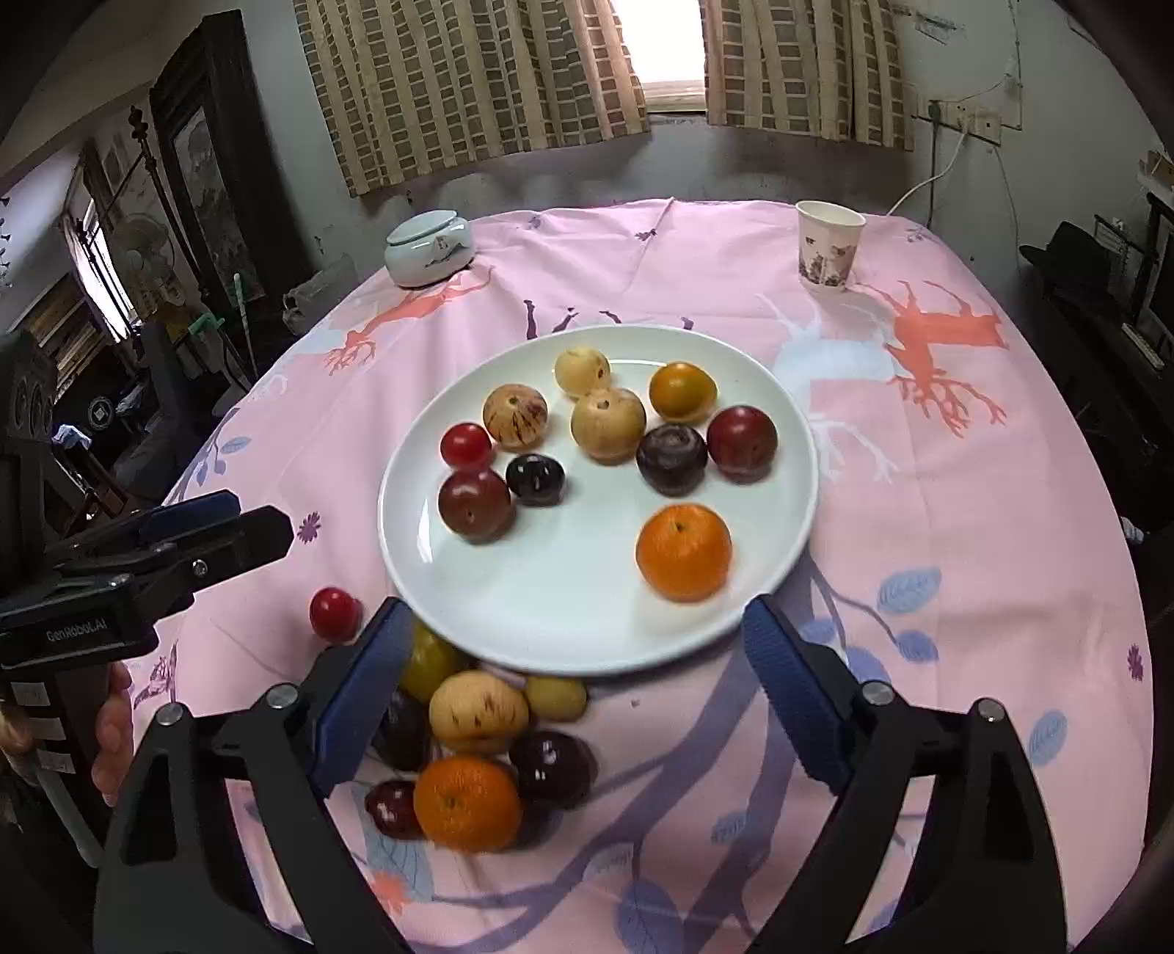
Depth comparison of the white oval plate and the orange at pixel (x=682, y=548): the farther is the white oval plate.
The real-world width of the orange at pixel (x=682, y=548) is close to 0.04 m.
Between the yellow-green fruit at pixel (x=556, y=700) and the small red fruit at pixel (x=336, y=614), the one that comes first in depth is the yellow-green fruit.
